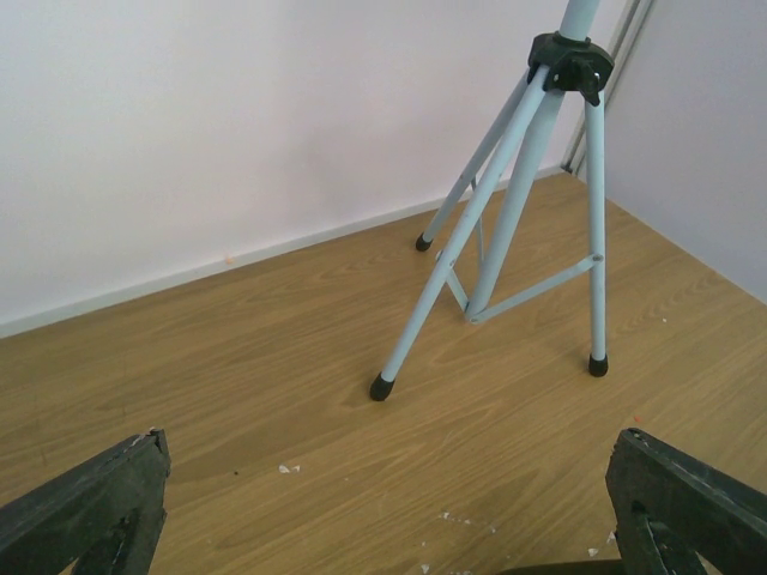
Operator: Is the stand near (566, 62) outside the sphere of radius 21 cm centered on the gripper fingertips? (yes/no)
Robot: yes
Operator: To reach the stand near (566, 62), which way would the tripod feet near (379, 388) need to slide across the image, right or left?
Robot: right
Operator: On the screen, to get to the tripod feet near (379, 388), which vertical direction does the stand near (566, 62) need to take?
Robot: down
